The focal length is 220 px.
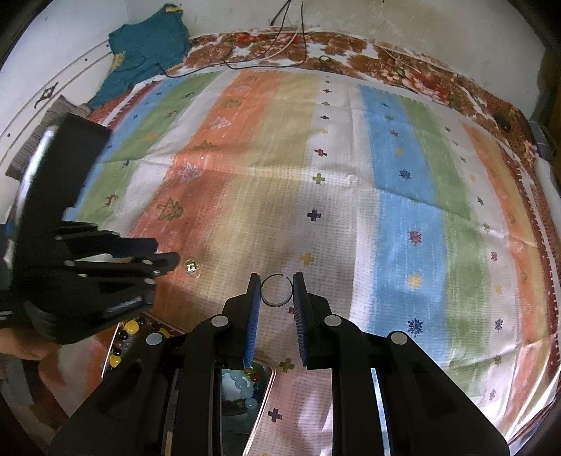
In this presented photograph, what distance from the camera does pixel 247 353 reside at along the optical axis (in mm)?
70

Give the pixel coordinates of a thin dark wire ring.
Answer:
(276,290)

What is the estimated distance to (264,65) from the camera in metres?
0.499

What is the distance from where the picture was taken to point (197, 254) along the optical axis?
0.242 meters

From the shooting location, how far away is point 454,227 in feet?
0.823

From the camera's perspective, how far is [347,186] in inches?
10.91

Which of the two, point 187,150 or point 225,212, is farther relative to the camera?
point 187,150

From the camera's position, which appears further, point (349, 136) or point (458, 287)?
point (349, 136)

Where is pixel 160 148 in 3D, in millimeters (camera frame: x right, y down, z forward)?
(-216, -146, 329)

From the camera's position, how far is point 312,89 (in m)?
0.417

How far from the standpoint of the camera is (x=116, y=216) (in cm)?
26.2

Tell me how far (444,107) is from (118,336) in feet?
2.846

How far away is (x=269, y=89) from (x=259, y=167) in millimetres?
258

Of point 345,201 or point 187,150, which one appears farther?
point 187,150

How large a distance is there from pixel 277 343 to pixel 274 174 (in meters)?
0.213

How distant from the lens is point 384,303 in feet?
0.686

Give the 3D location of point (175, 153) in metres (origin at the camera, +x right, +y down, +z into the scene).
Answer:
(-0.177, -0.128, 0.320)

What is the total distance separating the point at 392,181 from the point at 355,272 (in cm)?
16.0
